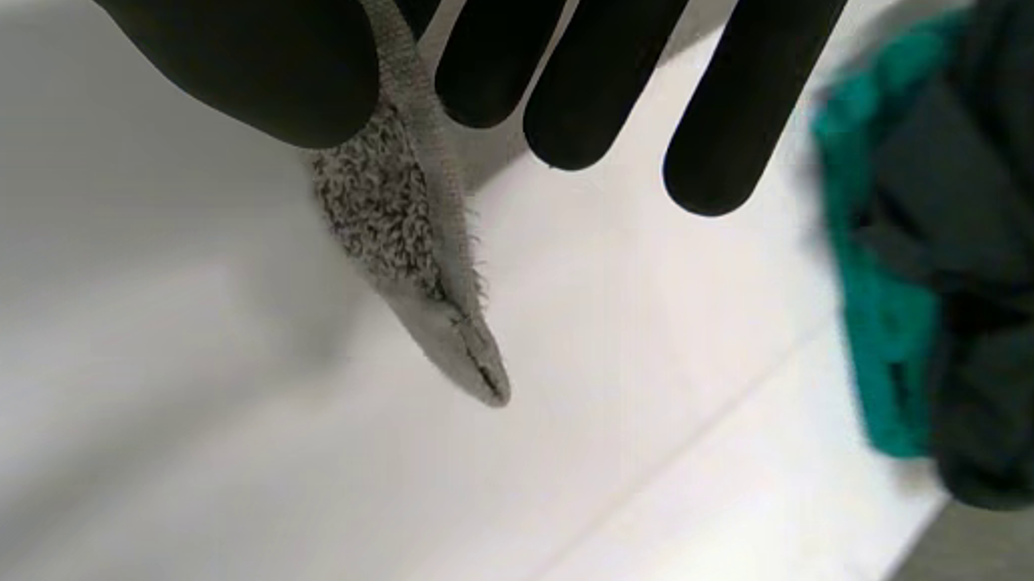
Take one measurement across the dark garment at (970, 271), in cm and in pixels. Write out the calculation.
True size ≈ 20.5 cm
Edges: (953, 51), (990, 508)
Apparent size = √((990 - 953)² + (508 - 51)²) = 458 px
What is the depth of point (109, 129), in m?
0.20
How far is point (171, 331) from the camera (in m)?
0.21
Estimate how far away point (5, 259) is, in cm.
18.9
